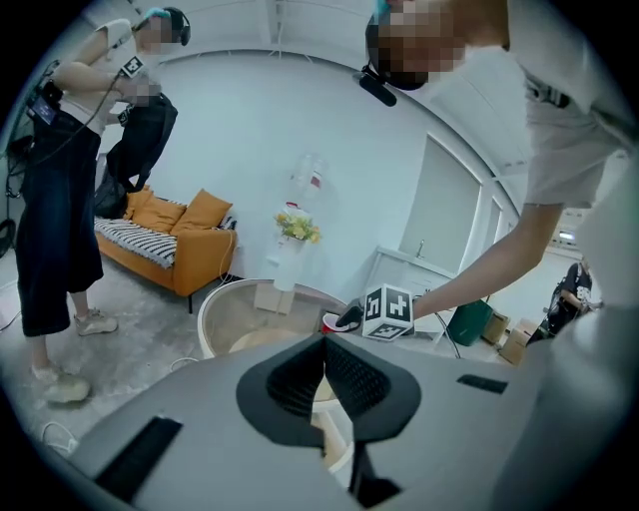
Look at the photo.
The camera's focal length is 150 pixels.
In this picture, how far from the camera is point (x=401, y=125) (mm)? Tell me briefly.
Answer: About 1276 mm.
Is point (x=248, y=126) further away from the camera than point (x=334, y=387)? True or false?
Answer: true
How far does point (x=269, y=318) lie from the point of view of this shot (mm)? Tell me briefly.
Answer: 701 mm, roughly.
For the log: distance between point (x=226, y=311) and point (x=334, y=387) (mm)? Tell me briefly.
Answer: 552 mm
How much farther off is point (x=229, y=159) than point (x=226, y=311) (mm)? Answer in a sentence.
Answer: My estimate is 656 mm.
